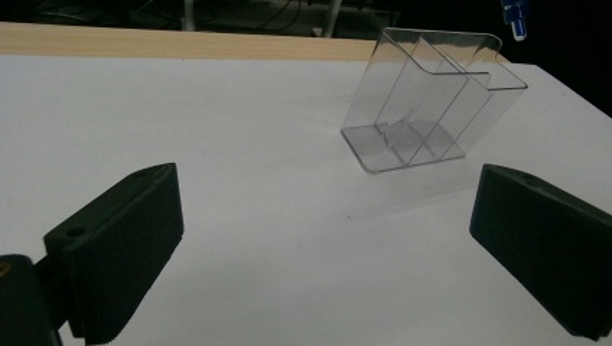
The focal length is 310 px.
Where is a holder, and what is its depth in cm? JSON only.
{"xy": [425, 101], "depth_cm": 22.1}
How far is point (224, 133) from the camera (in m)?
0.27
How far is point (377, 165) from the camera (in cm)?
27.0
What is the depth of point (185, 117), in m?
0.27
